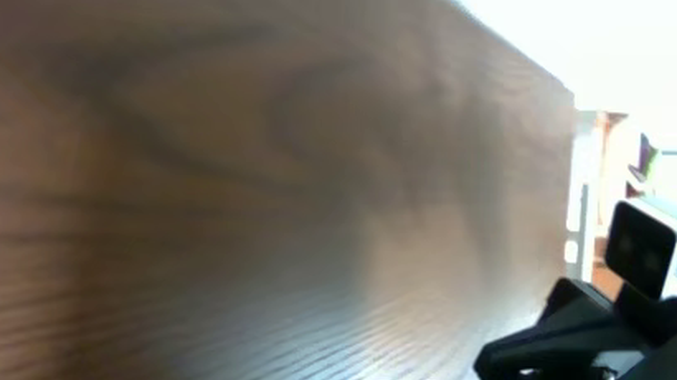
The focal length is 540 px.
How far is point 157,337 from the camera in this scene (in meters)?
0.215

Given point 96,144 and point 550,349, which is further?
point 550,349

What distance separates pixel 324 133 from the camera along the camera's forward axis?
297 millimetres

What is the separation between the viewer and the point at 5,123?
6.64 inches

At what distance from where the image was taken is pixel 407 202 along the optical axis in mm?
384

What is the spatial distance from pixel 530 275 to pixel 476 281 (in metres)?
0.234

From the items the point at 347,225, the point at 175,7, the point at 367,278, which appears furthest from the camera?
the point at 367,278

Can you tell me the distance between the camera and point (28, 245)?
175 millimetres

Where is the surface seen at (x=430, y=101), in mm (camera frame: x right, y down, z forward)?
(70, -67, 404)

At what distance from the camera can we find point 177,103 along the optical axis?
218mm

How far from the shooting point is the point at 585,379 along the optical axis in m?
0.244

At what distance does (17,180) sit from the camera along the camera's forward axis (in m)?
0.172

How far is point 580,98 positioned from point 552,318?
0.722 metres

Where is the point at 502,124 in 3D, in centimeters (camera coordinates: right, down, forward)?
(17.5, -6.9, 55.7)

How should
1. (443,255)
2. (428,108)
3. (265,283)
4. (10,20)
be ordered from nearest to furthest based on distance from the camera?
(10,20)
(265,283)
(428,108)
(443,255)

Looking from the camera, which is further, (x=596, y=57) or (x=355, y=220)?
(x=596, y=57)

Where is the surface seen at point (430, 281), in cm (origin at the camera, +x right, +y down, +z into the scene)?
(7.5, 7.4, 42.8)

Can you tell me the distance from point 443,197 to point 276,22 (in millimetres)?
229

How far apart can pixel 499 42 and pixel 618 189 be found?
2.591 feet

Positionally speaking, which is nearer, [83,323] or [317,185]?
[83,323]

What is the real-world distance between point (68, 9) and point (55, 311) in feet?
0.316

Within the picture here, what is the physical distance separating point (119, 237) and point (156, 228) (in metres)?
0.015

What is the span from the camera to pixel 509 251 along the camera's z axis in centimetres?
61.1
